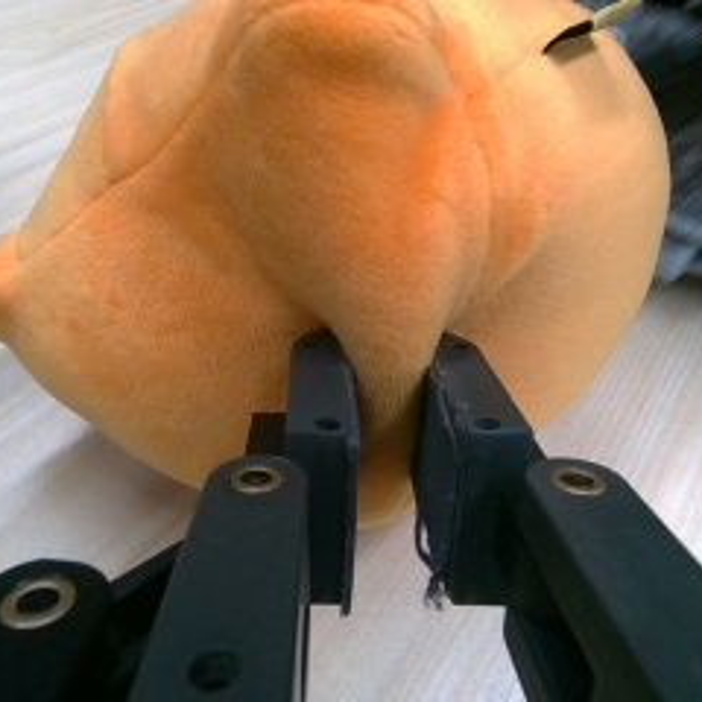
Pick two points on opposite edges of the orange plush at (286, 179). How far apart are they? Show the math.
Physical size ~ 12.1 cm
Endpoints: (117, 56), (580, 395)
Size in pixels = sqrt((580 - 117)**2 + (395 - 56)**2) = 574 px
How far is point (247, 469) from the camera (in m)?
0.07
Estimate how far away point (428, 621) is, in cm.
14.9
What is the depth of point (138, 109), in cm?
11.2
